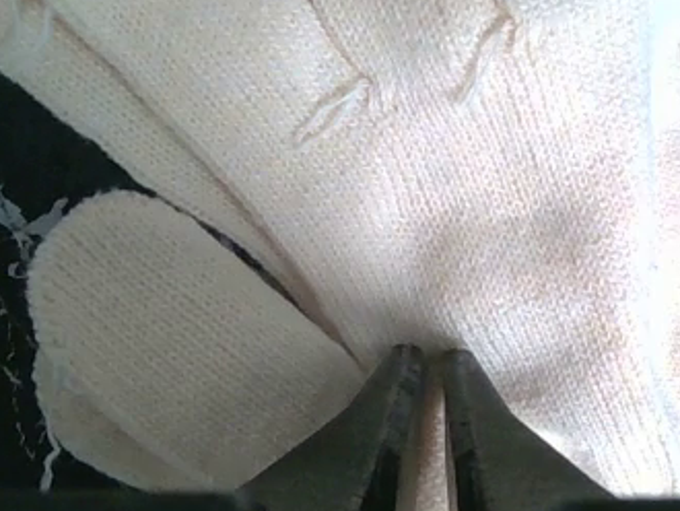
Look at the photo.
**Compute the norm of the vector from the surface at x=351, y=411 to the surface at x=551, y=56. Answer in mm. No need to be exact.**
approx. 67 millimeters

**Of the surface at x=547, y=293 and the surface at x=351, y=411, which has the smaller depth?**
the surface at x=351, y=411

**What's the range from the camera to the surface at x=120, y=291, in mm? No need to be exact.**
approx. 128 millimeters

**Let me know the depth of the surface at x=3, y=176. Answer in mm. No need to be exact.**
approx. 127 millimeters

